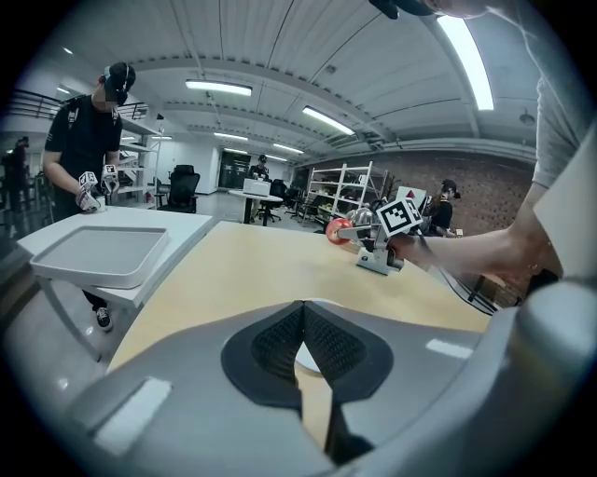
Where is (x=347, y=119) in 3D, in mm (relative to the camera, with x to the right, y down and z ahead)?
(1074, -2656, 2610)

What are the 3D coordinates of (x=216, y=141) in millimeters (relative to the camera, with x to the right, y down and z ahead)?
(-3478, -3910, 4697)

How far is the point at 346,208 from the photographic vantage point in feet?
13.479

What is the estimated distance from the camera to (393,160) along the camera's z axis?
286.4cm

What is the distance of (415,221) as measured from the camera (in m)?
0.237

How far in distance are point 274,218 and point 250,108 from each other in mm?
3145

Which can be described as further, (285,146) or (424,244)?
(285,146)

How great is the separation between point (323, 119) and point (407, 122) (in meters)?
1.717

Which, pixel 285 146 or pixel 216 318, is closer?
pixel 216 318

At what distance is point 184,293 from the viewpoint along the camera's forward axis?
8.43 inches

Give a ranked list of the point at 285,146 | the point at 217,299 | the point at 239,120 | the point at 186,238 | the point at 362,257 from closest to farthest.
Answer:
the point at 217,299 → the point at 186,238 → the point at 362,257 → the point at 239,120 → the point at 285,146

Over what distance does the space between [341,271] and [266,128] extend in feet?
17.041

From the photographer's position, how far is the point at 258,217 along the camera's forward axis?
3.839 m

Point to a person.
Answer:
(88, 129)

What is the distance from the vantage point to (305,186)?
5.105m

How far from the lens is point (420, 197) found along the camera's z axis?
1.867 m

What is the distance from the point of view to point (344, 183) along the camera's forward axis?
153.65 inches

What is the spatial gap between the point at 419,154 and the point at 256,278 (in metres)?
3.780
